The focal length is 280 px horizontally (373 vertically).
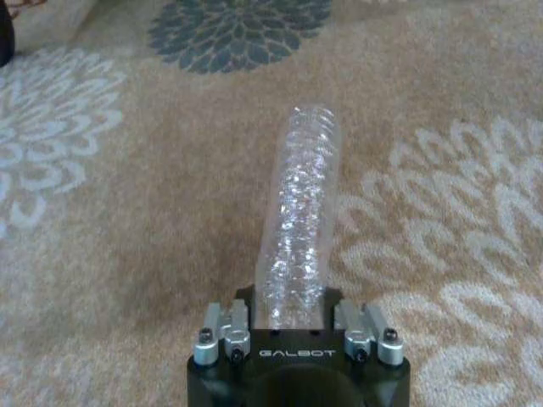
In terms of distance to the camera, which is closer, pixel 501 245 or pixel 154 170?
pixel 501 245

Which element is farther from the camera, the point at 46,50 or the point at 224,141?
the point at 46,50

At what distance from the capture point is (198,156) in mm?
352

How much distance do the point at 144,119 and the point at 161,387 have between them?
0.969 feet

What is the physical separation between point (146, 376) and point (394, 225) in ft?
0.809

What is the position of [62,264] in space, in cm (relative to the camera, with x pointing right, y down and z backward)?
(-22.3, 4.6, -28.8)

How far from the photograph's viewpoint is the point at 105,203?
327 millimetres

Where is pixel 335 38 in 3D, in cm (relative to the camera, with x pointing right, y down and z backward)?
(10.5, -21.5, -46.6)

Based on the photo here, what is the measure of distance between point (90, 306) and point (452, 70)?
0.498 metres

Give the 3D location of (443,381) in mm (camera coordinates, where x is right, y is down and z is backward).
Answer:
(125, 96, -200)

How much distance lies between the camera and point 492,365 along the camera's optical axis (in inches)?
7.96

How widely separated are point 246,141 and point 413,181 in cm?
20.1

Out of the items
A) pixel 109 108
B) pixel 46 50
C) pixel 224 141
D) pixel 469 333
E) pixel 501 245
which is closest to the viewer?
pixel 469 333

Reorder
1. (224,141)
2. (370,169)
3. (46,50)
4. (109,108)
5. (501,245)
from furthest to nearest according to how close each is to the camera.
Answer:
(46,50), (109,108), (224,141), (370,169), (501,245)

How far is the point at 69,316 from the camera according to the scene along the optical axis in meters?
0.257

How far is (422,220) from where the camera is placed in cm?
27.1

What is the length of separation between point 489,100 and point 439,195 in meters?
0.154

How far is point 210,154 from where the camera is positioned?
13.83 inches

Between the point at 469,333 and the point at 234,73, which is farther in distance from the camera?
the point at 234,73

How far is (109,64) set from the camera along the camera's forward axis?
19.86 inches

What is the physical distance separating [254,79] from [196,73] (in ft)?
0.343

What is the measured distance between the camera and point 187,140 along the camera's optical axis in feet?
1.215

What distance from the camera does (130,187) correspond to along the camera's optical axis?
336 millimetres
